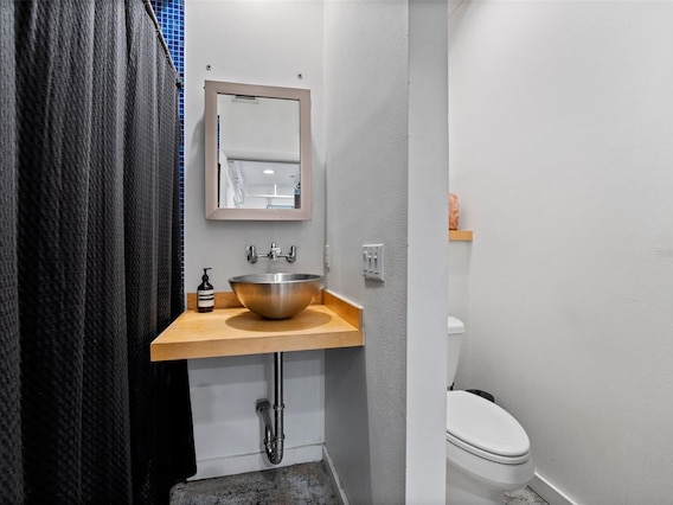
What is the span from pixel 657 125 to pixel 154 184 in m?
1.84

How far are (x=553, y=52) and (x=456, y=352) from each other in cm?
153

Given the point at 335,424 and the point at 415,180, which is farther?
the point at 335,424

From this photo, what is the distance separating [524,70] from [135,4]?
1.78m

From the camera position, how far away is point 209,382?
159 centimetres

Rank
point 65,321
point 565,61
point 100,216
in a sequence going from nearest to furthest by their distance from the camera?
1. point 65,321
2. point 100,216
3. point 565,61

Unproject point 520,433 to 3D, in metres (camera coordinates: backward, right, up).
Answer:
(-1.26, 0.72, -0.71)

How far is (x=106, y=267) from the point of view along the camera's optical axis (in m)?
0.79

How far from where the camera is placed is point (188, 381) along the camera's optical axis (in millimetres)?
1552

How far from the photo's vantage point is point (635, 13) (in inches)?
47.0

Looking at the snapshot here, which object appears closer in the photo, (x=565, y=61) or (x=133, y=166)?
(x=133, y=166)

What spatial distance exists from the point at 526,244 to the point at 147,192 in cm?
177

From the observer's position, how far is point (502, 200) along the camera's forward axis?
1798 mm

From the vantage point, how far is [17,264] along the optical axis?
0.50 m

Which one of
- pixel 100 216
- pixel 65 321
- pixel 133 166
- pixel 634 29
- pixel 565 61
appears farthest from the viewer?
pixel 565 61

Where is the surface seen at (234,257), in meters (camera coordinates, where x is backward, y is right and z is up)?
(-1.63, -0.55, -0.03)

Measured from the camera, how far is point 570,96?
1444mm

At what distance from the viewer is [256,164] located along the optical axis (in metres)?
1.62

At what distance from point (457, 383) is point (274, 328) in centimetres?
147

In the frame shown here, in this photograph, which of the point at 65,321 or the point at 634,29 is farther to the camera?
the point at 634,29

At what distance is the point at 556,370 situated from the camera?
4.90 feet

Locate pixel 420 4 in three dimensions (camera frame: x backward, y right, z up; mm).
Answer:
(-823, 215, 649)

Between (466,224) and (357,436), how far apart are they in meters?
1.47
